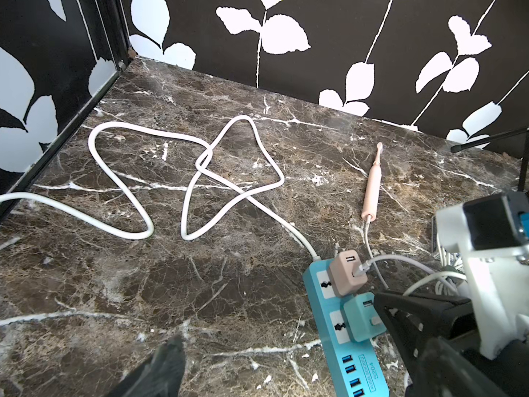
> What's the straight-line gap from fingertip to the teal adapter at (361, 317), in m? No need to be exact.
It measures 0.19 metres.
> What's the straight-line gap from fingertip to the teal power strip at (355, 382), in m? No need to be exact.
It measures 0.22 metres.
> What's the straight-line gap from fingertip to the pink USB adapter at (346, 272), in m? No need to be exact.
It measures 0.20 metres.
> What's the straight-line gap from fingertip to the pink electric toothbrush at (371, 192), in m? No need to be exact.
It measures 0.40 metres.
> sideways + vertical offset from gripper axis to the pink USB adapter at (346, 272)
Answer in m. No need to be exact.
To center the pink USB adapter at (346, 272) on the tool axis, the gripper moves 0.06 metres to the right and 0.10 metres down.
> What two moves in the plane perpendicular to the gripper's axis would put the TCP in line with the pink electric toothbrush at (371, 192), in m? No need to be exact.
Move the gripper 0.14 metres to the right and 0.09 metres down.
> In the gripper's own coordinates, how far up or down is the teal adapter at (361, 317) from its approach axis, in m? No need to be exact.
The TCP, moving up or down in the tool frame to center on the teal adapter at (361, 317), needs to go 0.12 metres down.
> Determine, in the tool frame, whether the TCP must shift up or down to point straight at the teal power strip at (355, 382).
In the gripper frame, the vertical direction toward the teal power strip at (355, 382) is down.
